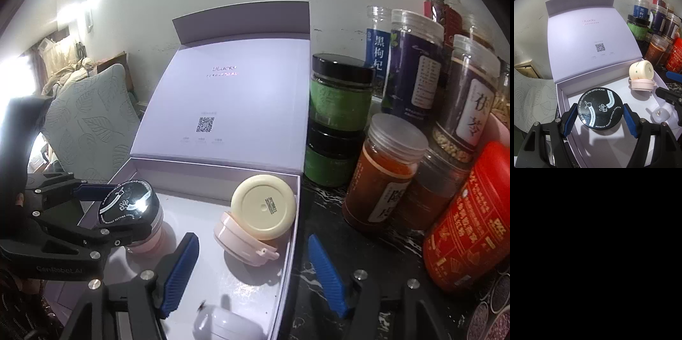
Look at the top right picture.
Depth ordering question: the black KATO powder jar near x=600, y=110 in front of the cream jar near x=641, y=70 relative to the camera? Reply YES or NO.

YES

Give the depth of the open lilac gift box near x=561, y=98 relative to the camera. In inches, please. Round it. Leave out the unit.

6

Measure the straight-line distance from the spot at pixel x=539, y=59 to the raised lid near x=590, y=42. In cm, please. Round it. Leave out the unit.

52

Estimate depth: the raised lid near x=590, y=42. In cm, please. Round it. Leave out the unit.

16

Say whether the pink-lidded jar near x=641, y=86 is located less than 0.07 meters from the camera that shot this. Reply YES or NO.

NO

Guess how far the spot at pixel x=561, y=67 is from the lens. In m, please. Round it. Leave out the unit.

0.15

